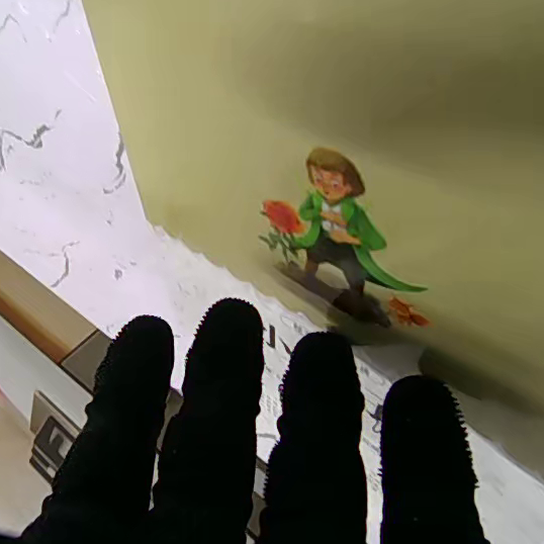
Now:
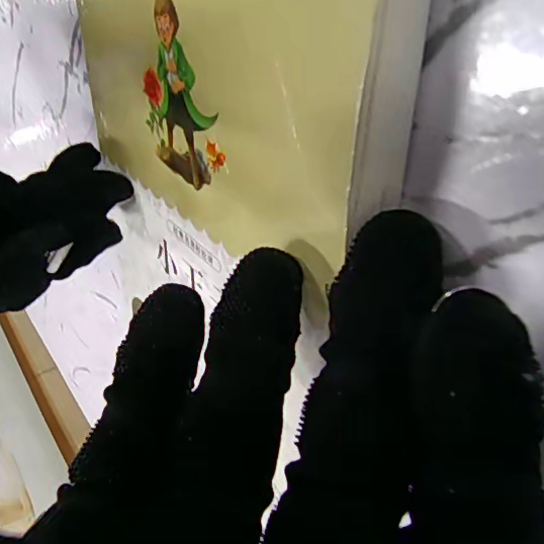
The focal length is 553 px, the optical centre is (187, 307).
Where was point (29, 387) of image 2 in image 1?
out of view
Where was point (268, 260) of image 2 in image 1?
moved
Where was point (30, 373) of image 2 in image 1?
out of view
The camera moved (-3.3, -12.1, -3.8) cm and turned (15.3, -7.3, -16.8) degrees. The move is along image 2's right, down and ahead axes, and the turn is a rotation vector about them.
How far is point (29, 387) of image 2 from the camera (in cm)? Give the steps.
Same point in image 1: out of view, so can't triangulate
Depth ≈ 90.3 cm
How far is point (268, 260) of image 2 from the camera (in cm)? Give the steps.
Same point in image 1: it moved, so can't triangulate
Depth ≈ 11.8 cm
